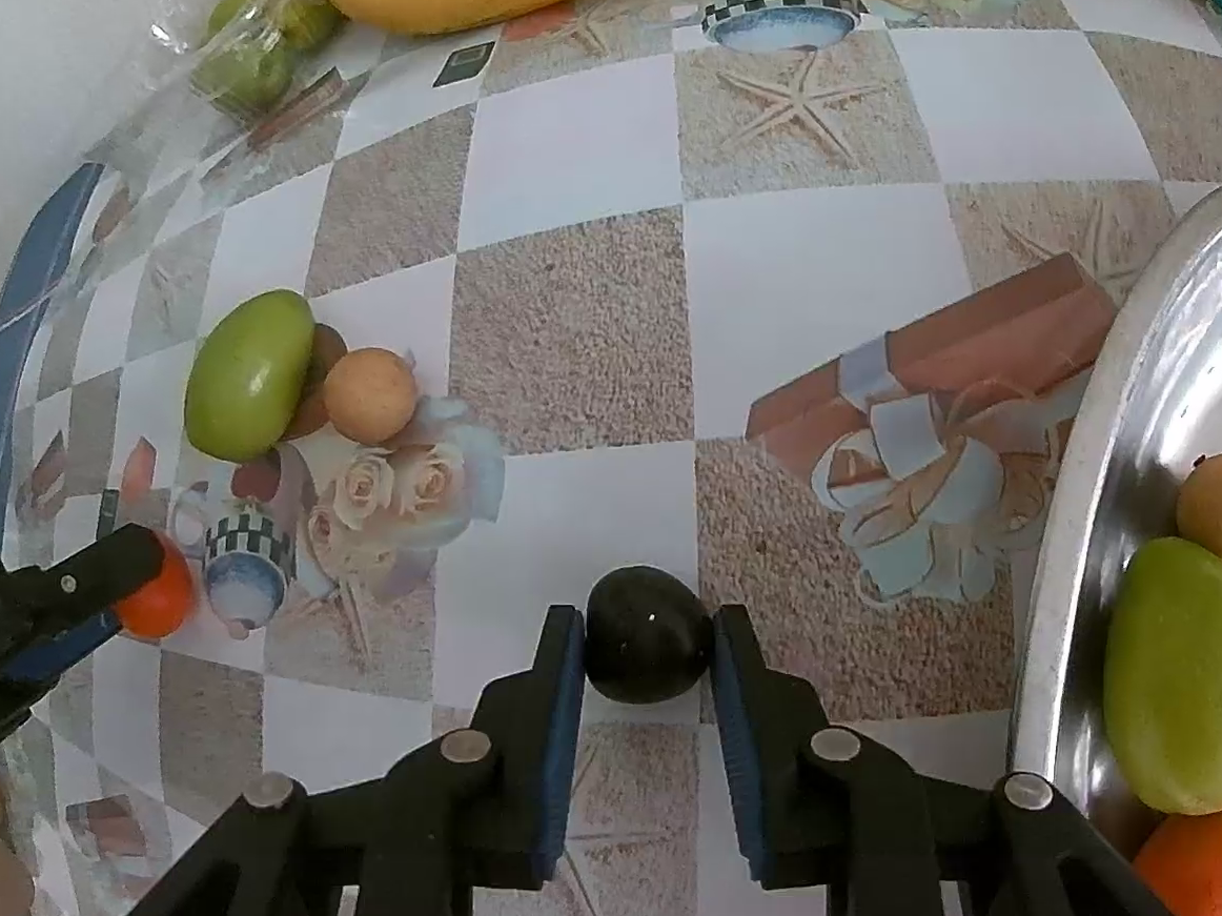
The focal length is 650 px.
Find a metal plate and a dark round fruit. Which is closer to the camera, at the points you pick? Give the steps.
Metal plate: pixel (1168, 324), depth ≈ 8.7 cm
Dark round fruit: pixel (648, 649), depth ≈ 11.3 cm
Comparison: 8.7 < 11.3
Closer: metal plate
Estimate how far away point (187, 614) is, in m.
0.179
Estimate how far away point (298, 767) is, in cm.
15.2
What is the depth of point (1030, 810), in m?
0.060
